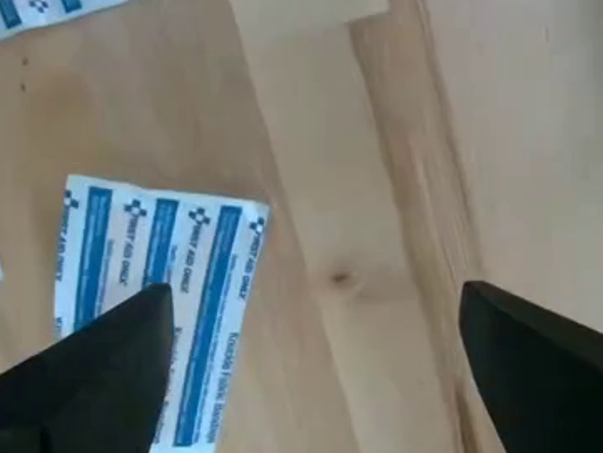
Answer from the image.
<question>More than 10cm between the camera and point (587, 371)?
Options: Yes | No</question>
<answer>No</answer>
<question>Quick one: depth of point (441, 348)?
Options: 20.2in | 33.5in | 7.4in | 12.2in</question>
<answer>7.4in</answer>
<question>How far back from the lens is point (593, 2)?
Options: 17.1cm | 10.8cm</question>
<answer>17.1cm</answer>
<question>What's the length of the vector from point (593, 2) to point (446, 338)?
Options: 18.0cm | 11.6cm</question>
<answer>11.6cm</answer>
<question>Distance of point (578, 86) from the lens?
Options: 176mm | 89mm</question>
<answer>176mm</answer>
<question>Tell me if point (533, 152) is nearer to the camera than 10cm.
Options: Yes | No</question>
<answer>No</answer>
